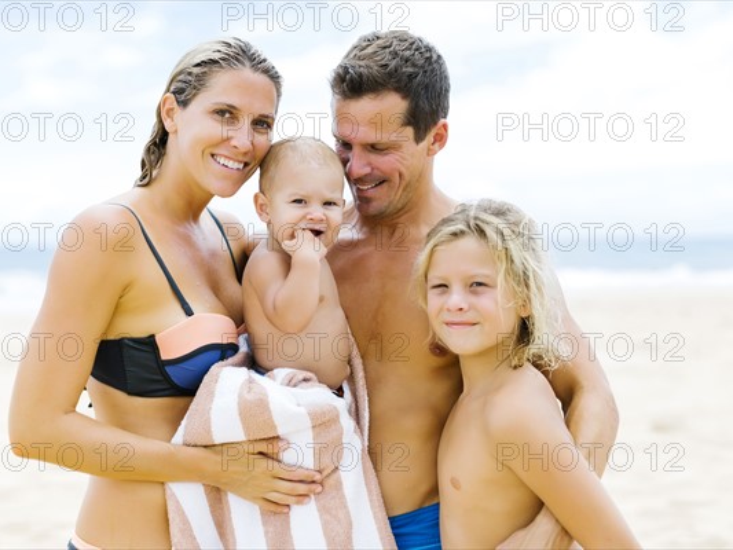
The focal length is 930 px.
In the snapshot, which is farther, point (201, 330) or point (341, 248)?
point (341, 248)

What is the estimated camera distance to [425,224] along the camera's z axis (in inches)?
135

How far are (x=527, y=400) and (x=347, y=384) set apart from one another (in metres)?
0.68

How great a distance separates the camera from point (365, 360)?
327cm

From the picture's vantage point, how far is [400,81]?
129 inches

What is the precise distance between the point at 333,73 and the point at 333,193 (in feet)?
1.79

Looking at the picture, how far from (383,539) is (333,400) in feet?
1.45

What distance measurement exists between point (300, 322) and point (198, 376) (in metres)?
0.36

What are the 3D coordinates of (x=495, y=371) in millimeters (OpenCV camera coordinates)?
(394, 296, 2854)

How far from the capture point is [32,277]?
23.6 meters

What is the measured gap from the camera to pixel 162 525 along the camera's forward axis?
2.80m

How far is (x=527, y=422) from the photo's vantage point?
8.63 feet

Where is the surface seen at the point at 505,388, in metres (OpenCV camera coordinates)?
(0.41, 0.33, 2.74)

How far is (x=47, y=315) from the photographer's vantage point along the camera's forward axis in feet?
8.73

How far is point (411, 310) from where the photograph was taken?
10.8ft

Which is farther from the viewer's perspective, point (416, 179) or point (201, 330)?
point (416, 179)

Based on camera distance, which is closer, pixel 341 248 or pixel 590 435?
pixel 590 435

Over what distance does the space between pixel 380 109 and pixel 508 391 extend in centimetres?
113

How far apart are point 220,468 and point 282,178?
0.96 meters

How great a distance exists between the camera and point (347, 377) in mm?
3130

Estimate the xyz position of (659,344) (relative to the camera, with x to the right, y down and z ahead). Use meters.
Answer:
(4.52, 1.07, 14.49)
